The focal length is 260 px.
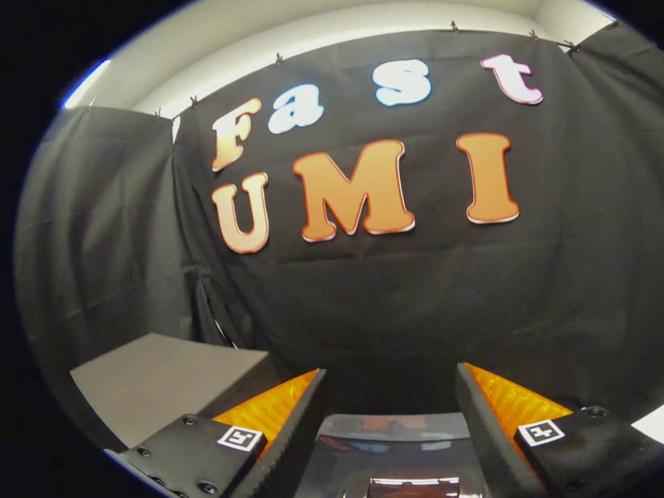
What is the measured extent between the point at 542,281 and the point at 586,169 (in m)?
0.490

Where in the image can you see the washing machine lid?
(398, 458)

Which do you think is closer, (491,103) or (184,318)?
(491,103)

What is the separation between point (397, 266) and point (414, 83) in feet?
2.465

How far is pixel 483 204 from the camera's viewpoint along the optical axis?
26.21 inches

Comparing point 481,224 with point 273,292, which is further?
point 273,292

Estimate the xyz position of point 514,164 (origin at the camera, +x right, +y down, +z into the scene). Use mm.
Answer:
(541, -316, 612)

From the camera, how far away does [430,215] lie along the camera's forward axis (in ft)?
2.399

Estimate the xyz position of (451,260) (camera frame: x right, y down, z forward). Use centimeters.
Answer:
(35.9, 3.7, 72.2)

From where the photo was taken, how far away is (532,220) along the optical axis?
24.00 inches

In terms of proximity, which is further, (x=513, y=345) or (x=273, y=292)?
(x=273, y=292)

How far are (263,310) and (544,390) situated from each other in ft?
4.133

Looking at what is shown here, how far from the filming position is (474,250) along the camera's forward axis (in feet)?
2.270

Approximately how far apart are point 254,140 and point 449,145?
747 mm

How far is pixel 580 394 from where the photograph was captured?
526 millimetres

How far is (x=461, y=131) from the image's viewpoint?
0.664 metres

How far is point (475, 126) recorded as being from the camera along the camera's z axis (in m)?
0.645

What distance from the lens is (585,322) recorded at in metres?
0.537
